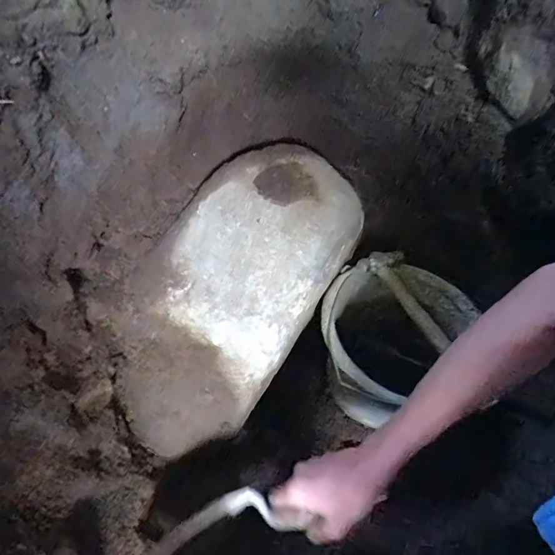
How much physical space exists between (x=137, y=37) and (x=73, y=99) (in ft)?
0.370

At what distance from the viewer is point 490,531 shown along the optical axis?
0.572 meters

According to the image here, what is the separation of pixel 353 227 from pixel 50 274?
1.267 ft

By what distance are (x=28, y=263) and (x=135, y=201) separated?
16.7 cm

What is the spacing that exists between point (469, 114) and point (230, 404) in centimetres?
52.1

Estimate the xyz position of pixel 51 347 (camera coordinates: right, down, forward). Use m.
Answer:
(-0.267, 0.082, 0.512)

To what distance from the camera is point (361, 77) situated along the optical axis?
706mm

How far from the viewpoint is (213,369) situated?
58.7 centimetres

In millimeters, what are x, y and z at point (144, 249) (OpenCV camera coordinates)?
(-195, -41, 635)

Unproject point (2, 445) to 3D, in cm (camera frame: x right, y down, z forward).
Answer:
(-28.0, 17.1, 44.1)

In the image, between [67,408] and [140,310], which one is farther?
[140,310]

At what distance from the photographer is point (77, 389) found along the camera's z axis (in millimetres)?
535

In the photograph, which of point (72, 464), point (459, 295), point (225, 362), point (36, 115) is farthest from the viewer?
point (459, 295)

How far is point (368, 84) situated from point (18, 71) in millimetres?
502

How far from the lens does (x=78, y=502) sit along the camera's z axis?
486 millimetres

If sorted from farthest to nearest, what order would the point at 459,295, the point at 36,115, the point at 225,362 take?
1. the point at 459,295
2. the point at 225,362
3. the point at 36,115

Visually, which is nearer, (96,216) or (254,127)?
(96,216)

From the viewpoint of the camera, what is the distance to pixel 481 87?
607 millimetres

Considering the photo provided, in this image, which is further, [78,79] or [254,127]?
[254,127]

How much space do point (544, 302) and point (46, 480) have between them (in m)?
0.523

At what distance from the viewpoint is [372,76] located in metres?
0.673

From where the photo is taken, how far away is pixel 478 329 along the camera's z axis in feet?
1.283

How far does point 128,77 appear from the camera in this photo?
504mm
